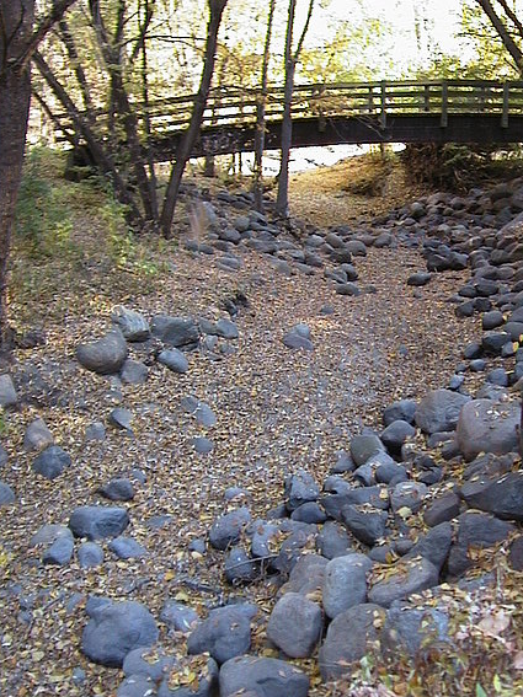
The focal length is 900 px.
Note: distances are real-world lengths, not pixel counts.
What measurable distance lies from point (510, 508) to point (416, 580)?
0.59 metres

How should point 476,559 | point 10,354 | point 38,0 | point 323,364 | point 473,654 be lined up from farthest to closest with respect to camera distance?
point 38,0 → point 323,364 → point 10,354 → point 476,559 → point 473,654

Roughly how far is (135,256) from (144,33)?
7.89 feet

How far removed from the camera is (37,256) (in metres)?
7.48

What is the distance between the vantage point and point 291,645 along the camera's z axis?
393 centimetres

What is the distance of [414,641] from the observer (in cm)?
326

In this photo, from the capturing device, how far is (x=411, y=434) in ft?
19.4

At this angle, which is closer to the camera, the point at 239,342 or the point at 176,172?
the point at 239,342

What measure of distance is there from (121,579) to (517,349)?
369cm

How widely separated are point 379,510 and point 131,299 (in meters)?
3.39

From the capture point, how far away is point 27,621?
14.5 ft

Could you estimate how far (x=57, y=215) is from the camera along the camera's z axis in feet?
25.1

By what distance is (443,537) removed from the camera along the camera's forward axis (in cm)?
418

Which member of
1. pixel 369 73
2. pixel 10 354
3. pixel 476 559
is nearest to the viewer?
pixel 476 559

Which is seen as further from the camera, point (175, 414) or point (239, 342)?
point (239, 342)

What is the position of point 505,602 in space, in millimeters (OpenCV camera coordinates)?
(870, 910, 3152)

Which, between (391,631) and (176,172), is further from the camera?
(176,172)

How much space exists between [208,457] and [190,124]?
4.94 meters

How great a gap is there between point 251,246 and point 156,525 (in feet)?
19.8

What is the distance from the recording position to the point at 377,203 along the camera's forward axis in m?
15.2

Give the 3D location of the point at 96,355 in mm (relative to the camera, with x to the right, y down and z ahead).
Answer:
(-1165, 54, 6415)

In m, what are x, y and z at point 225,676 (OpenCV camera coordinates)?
(-0.15, 1.39, 3.77)

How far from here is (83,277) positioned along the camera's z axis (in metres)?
7.53
